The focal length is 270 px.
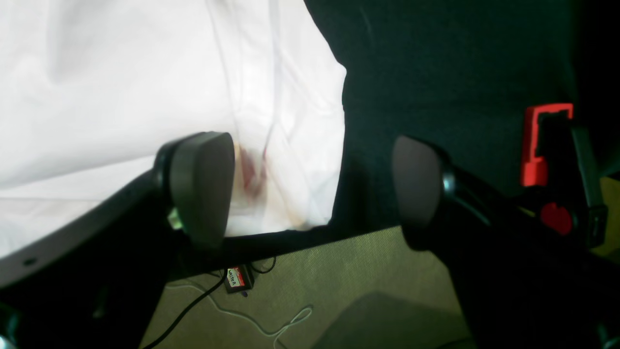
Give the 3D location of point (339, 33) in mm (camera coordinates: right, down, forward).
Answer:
(17, -85, 159)

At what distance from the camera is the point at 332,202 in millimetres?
173

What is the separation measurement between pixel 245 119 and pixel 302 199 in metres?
0.060

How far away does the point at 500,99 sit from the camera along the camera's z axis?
0.176m

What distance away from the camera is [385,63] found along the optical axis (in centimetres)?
16.5

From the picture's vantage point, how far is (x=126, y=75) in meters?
0.153

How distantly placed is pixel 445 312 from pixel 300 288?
622mm

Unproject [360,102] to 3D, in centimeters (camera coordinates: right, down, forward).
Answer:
(3.1, -4.6, 16.9)

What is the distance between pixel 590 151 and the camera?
159mm

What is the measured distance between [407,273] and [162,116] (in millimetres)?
1085

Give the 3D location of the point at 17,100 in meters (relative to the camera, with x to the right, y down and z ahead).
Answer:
(-0.171, -0.043, 0.151)

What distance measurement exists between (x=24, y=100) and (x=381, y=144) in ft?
0.709

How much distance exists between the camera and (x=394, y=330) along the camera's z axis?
110.3cm

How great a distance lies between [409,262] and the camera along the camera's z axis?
103.0 cm

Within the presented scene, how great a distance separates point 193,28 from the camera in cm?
15.1

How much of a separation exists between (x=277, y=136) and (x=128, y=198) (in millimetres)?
104

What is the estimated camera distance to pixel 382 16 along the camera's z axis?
6.27 inches

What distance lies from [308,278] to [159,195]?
1.030 m
